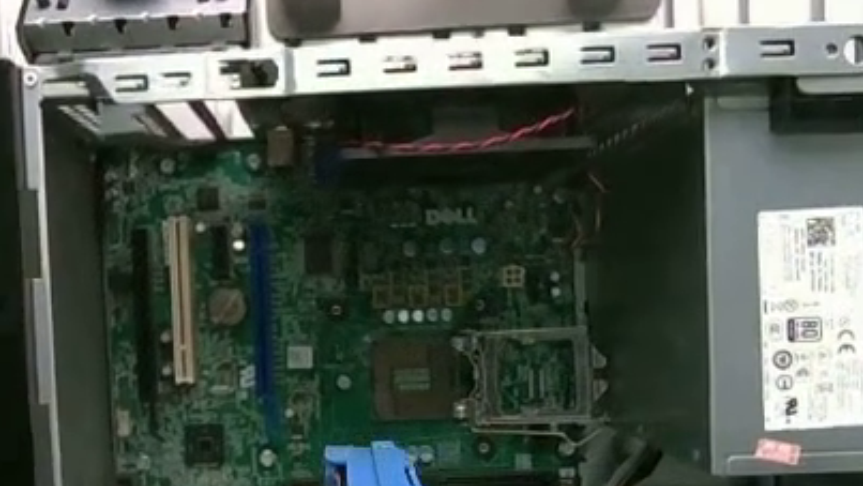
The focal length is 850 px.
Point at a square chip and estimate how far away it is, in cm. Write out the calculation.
Location: (412, 367)
Opposite edges: (414, 337), (414, 420)
Span in pixels = 420 - 337 = 83 px
Actual span ≈ 4.4 cm
Distance = focal length * actual span / span in pixels = 850 * 4.4 / 83 = 45.1 cm
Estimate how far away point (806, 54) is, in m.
0.279
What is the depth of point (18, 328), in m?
0.293
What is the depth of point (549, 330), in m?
0.434
